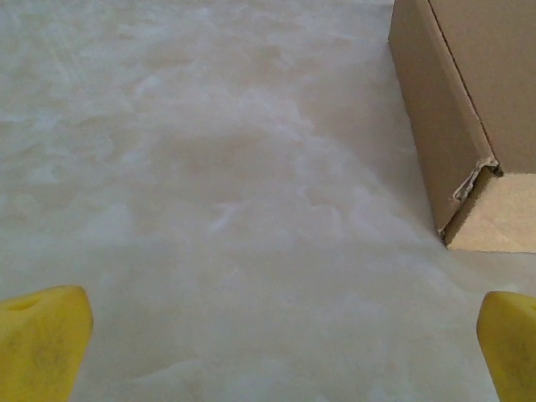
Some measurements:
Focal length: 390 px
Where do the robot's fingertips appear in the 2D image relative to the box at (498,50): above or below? below
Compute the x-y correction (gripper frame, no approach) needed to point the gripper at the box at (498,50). right 0.094 meters, then up 0.043 meters
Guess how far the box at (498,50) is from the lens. roughly 0.171 meters
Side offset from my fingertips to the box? right 0.094 meters
